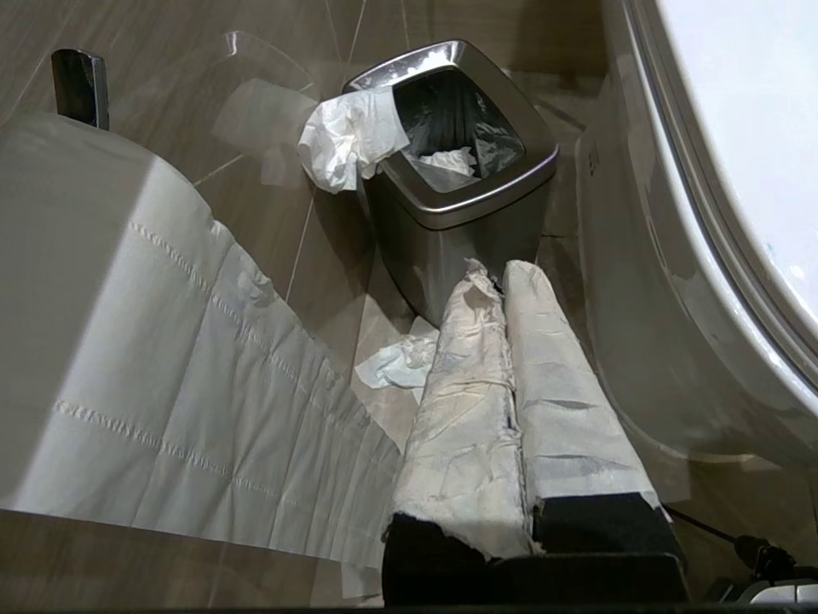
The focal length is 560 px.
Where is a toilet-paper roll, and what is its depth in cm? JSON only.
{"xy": [29, 340], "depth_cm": 13.5}
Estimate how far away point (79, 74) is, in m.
0.159
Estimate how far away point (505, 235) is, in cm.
59.8
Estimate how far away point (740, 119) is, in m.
0.362
